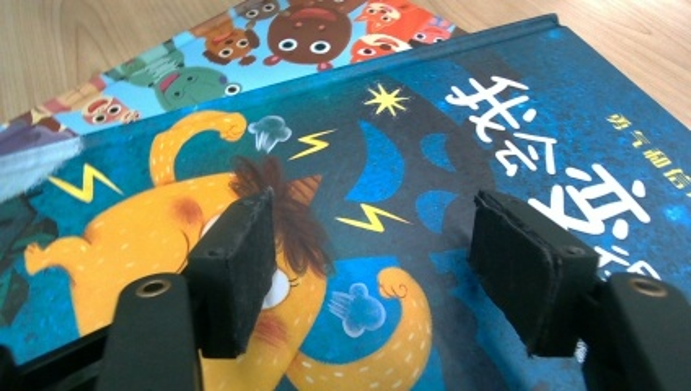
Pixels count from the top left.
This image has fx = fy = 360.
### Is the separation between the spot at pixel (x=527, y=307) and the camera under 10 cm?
yes

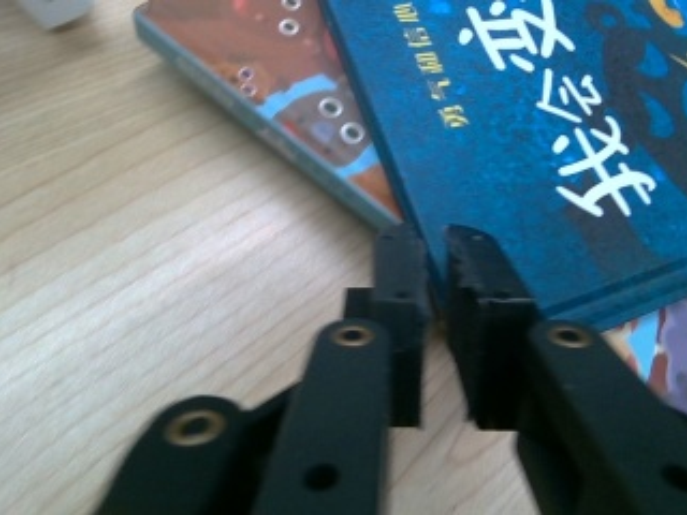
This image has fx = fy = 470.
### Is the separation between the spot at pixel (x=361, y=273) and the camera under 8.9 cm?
no

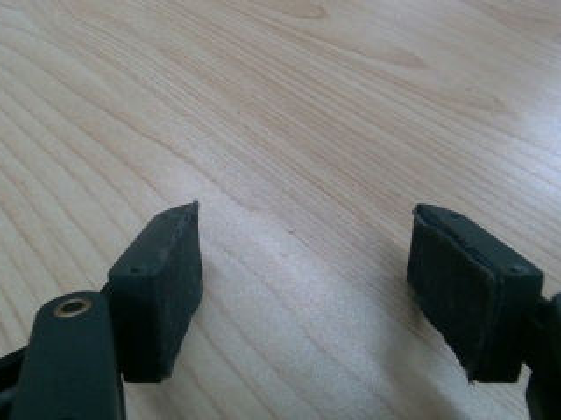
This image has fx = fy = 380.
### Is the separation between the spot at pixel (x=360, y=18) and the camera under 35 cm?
yes

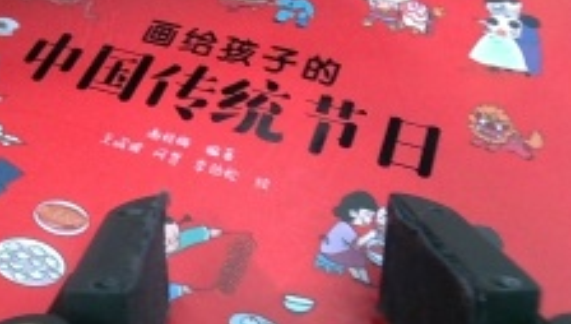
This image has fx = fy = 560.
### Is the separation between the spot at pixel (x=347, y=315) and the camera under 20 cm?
yes

